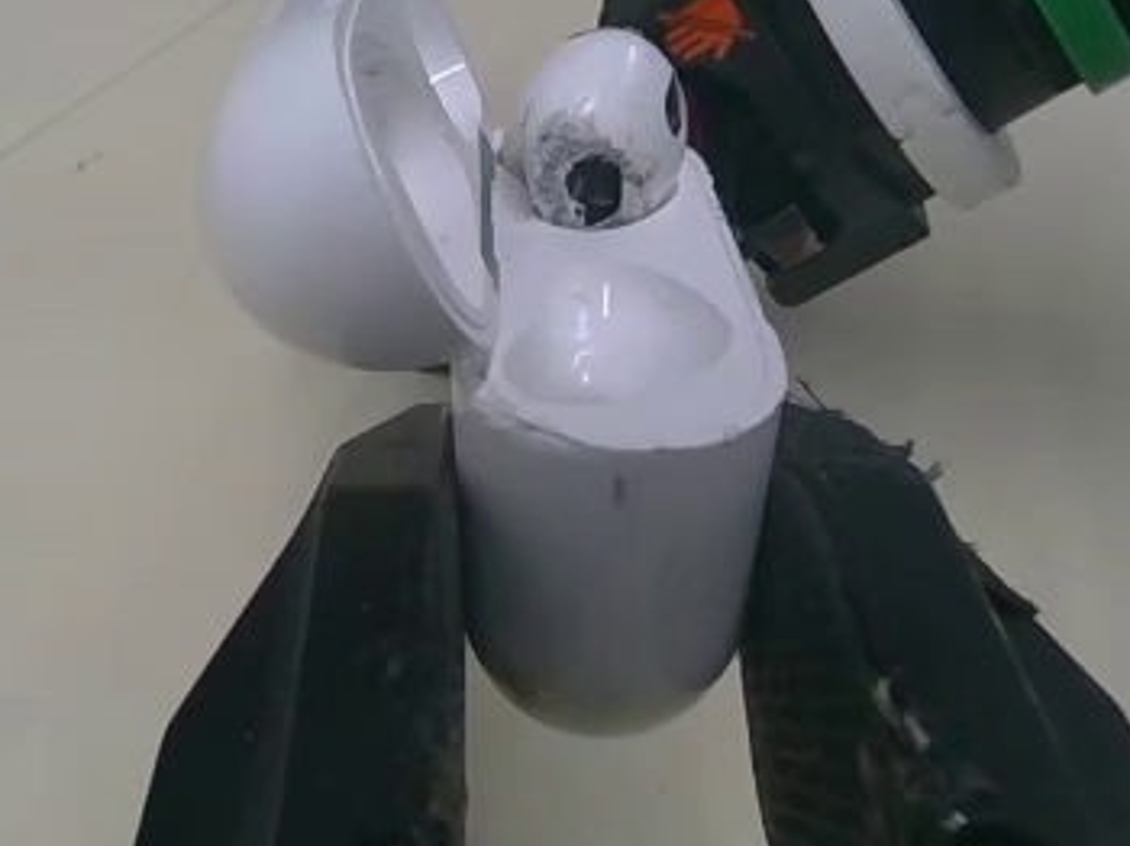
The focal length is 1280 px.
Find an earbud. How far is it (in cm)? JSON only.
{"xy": [602, 117], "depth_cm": 8.6}
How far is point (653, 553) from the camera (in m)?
0.076
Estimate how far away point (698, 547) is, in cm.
7.6
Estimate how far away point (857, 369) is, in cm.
25.8
